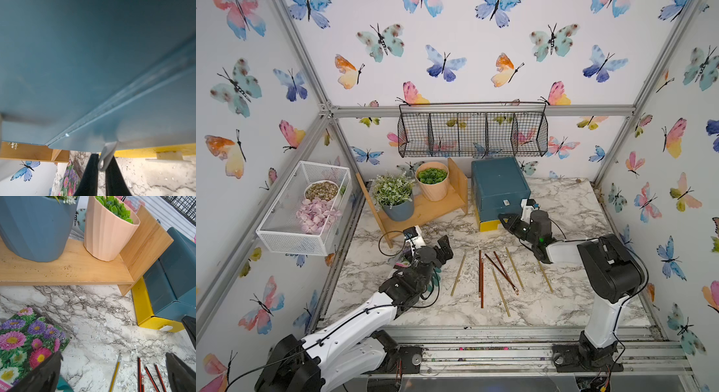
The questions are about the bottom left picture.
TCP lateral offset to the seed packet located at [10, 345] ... left 171 mm
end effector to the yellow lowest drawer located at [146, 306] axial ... 221 mm
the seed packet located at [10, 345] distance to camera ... 183 mm
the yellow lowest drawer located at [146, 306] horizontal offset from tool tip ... right 101 mm
